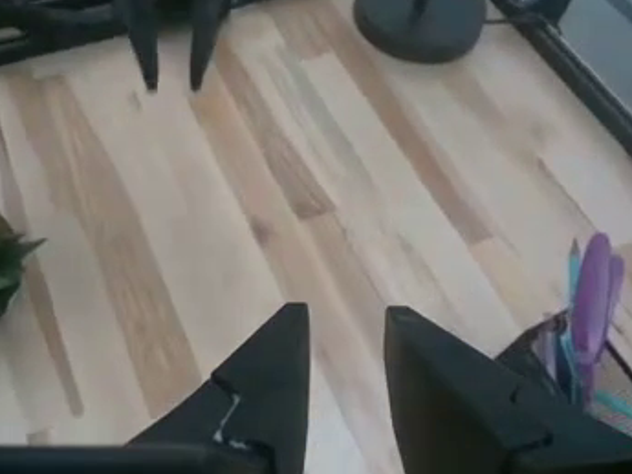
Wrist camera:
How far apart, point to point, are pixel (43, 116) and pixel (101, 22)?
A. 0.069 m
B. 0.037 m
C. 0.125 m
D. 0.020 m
C
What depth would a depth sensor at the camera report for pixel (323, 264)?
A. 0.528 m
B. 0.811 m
A
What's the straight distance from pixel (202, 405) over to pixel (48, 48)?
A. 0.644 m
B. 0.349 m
A
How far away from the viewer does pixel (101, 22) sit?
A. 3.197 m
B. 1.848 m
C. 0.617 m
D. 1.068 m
C
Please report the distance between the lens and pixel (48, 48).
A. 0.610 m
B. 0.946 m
A
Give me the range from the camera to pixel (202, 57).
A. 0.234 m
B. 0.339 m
B
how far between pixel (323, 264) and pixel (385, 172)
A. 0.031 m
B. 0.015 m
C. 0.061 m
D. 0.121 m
D
